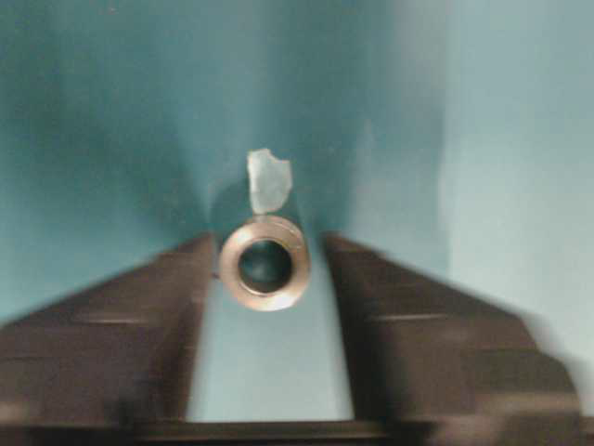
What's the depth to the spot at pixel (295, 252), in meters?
0.160 m
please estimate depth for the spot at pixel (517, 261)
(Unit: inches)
6.8 in
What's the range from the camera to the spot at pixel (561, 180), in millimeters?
168 mm
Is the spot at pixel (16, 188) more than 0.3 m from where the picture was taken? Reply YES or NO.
NO
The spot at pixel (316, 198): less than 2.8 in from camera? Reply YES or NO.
NO
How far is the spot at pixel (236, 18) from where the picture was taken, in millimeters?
158 mm
